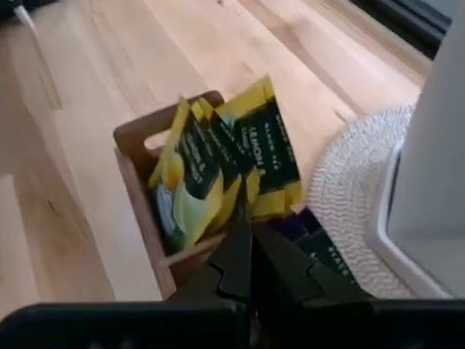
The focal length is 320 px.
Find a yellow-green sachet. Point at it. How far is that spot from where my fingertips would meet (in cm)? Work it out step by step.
Where the fingertips would meet: at (255, 233), depth ~ 10.9 cm
Yellow-green sachet: at (250, 113), depth ~ 16.3 cm
Forward = object depth - fingertip depth = 16.3 - 10.9 = 5.4 cm
Right of the fingertips ~ 0.3 cm
Down from the fingertips ~ -5.2 cm
Straight-line distance = sqrt(forward**2 + right**2 + down**2) = sqrt(5.4**2 + 0.3**2 + (-5.2)**2) = 7.5 cm
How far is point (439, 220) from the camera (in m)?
0.126
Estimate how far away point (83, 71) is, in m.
0.309
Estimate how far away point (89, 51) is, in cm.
32.3
